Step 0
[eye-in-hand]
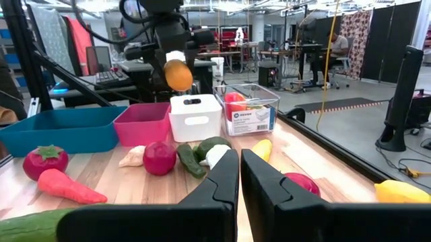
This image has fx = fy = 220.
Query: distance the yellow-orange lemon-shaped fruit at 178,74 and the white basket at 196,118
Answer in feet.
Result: About 0.4 feet.
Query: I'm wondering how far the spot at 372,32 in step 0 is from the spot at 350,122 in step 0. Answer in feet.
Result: About 9.4 feet.
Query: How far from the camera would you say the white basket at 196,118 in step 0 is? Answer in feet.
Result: About 1.8 feet.
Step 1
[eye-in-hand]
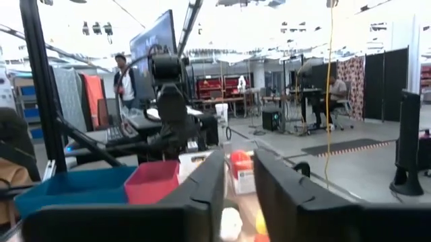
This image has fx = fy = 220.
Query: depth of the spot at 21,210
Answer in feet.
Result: About 1.7 feet.
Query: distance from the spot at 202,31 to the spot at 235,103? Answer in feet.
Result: About 6.1 feet.
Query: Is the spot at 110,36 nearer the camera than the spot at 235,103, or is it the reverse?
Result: The spot at 110,36.
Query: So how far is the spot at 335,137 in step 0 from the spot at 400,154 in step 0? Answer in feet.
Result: About 2.0 feet.
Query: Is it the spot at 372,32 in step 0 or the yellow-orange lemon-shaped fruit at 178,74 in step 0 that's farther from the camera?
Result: The spot at 372,32 in step 0.
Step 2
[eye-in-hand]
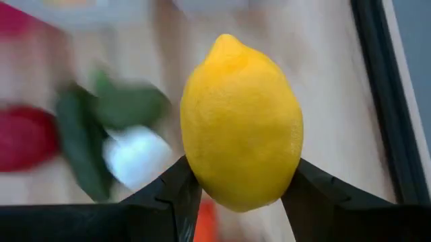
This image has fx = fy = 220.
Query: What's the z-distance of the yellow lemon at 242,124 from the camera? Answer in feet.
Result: About 0.2 feet.
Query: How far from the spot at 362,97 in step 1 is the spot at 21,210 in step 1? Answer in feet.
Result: About 19.1 feet.
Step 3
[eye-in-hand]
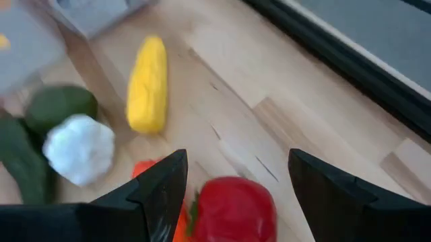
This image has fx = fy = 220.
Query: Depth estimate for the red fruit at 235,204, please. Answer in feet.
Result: About 0.5 feet.
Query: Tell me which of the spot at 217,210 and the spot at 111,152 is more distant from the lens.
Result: The spot at 111,152.
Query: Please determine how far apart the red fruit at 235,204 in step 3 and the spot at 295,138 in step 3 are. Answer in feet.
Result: About 0.3 feet.
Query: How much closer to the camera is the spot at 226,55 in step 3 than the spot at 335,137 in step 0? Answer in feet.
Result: 7.4 feet.
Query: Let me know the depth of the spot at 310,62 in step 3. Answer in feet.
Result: About 0.8 feet.
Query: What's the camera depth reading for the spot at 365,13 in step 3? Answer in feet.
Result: About 0.8 feet.
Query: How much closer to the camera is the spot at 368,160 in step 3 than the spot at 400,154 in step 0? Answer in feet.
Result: 6.3 feet.
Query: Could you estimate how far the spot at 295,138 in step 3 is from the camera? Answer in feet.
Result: About 0.7 feet.
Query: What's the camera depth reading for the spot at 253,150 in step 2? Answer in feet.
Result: About 0.2 feet.
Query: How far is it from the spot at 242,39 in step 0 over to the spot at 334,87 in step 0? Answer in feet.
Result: About 7.7 feet.
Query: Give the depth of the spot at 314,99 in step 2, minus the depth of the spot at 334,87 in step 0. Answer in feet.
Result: -15.4 feet.
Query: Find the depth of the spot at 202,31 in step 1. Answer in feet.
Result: About 16.4 feet.
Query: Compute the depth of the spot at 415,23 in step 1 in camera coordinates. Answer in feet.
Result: About 13.9 feet.
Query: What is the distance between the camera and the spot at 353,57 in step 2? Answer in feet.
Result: About 0.8 feet.
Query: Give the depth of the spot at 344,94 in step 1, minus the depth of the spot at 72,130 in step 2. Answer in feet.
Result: 15.5 feet.
